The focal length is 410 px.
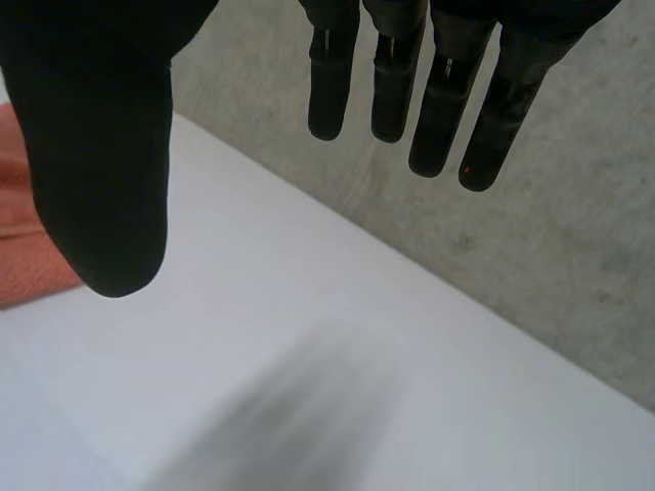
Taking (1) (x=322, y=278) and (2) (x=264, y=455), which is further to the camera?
(1) (x=322, y=278)

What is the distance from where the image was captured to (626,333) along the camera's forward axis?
0.56 meters

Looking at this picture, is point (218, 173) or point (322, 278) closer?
point (322, 278)

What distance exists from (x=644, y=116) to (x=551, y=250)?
0.20 m

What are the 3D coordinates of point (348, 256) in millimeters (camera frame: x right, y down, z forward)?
(36, 20, 587)

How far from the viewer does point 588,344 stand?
1.909 feet

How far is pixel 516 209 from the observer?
1.948 feet

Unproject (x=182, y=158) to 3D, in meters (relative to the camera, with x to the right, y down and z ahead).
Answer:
(-0.234, -0.140, 0.666)

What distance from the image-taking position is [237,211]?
22.64 inches

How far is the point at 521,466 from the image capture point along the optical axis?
349mm

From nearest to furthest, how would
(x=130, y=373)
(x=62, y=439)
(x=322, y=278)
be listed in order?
(x=62, y=439), (x=130, y=373), (x=322, y=278)

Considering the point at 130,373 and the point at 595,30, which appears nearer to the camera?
the point at 130,373

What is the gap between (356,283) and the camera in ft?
1.71

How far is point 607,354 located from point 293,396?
0.50 m

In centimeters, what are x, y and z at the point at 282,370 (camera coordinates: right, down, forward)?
(-3.5, 11.0, 34.3)

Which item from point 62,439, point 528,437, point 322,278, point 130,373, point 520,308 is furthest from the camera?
point 520,308

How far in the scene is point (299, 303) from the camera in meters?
0.43

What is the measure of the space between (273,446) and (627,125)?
0.57 meters

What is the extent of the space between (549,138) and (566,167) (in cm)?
4.6

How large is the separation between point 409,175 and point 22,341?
21.58 inches

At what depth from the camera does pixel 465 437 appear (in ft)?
1.16

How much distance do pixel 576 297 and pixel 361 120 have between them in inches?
16.80

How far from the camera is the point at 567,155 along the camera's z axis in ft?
1.81
